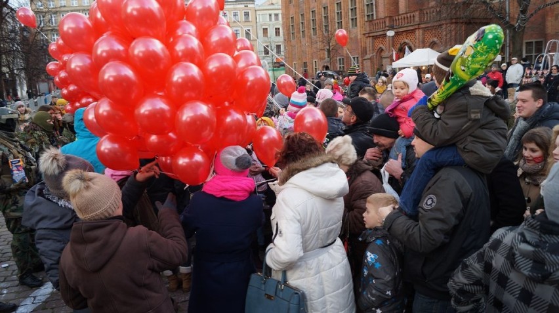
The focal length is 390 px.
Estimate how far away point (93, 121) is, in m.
3.15
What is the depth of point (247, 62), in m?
3.28
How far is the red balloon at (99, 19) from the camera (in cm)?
312.3
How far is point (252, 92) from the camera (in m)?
3.02
